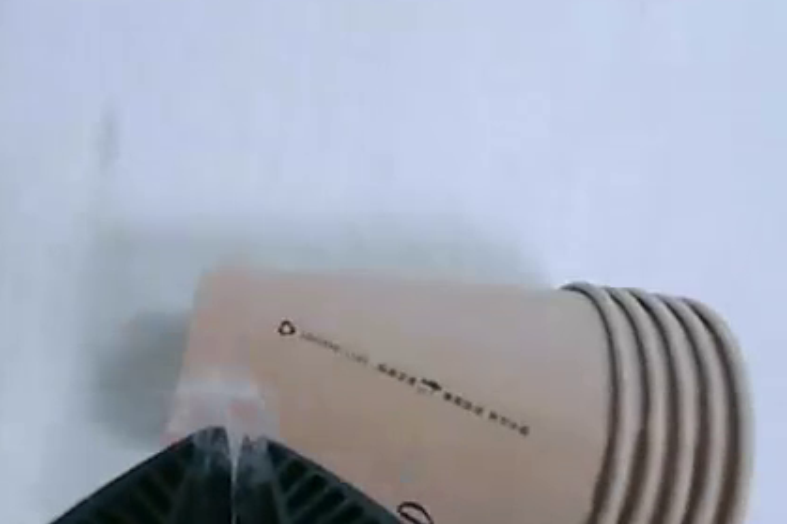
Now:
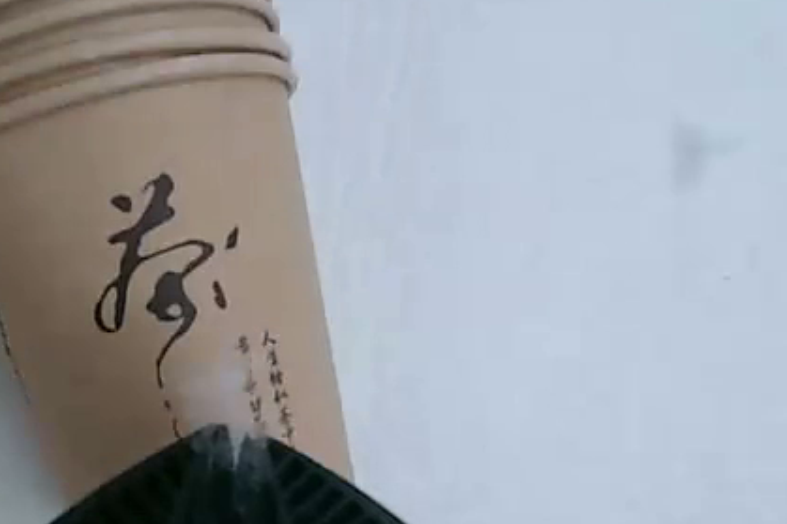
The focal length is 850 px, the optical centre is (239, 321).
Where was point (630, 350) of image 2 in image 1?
[596, 163]
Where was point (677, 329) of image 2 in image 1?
[639, 146]
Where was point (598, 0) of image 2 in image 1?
out of view
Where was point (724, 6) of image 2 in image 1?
out of view
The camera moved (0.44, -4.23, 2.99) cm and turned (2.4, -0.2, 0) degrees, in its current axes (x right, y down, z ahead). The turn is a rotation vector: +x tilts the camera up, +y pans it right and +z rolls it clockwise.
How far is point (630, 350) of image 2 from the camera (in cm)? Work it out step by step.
Match in image 1: (596, 163)
Lens distortion: small
With the camera's turn undone = (596, 163) rotated by (-2.4, 0.2, 0) degrees = (597, 199)
Shift in y = 199 - 350 = -151 px
Pixels from centre = 199 - 321 = -122 px
Depth = (focal length * move down - pixels from centre * move ahead) / shift = (850 * (-4.23) - (-122) * 2.99) / (-151) = (-3595.5 - (-364.78)) / (-151) = -3230.72 / (-151) = 21.4 cm
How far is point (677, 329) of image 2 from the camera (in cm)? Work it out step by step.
Match in image 1: (639, 146)
Lens distortion: small
With the camera's turn undone = (639, 146) rotated by (-2.4, 0.2, 0) degrees = (640, 183)
Shift in y = 183 - 329 = -146 px
Pixels from centre = 183 - 321 = -138 px
Depth = (focal length * move down - pixels from centre * move ahead) / shift = (850 * (-4.23) - (-138) * 2.99) / (-146) = (-3595.5 - (-412.62)) / (-146) = -3182.88 / (-146) = 21.8 cm
